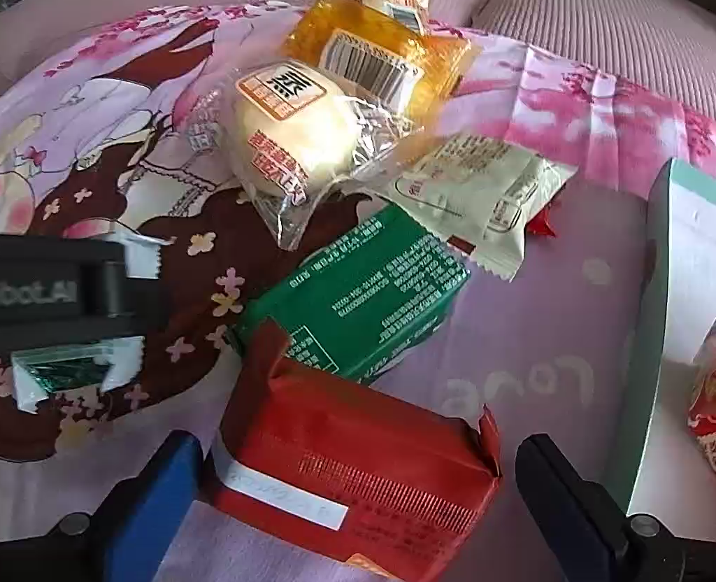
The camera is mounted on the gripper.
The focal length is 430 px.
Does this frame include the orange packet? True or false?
True
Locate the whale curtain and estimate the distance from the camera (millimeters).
Not in view
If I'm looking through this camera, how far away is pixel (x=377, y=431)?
89 millimeters
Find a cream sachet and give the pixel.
(x=480, y=191)
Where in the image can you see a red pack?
(x=355, y=464)
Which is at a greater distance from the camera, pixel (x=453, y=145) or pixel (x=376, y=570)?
Pixel (x=453, y=145)
